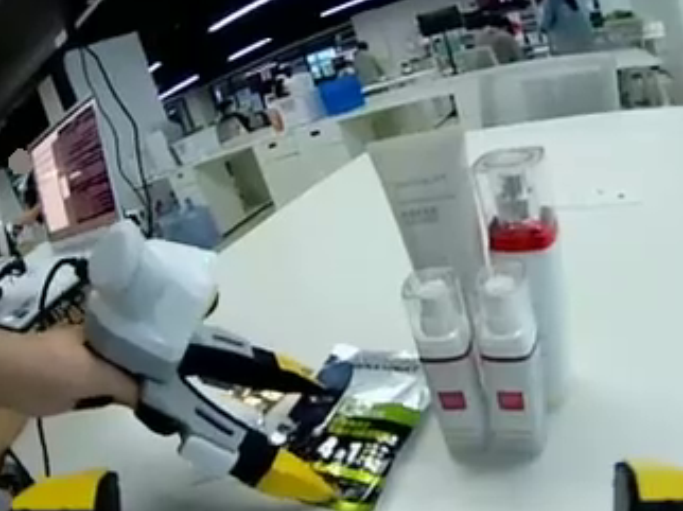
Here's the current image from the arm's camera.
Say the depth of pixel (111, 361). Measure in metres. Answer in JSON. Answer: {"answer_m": 0.231}
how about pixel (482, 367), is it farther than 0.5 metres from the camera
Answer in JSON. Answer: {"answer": false}
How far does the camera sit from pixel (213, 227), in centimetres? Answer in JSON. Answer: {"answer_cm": 372.6}
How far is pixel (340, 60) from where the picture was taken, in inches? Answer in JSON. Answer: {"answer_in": 207.7}
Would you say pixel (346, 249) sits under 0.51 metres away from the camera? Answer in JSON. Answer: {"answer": false}
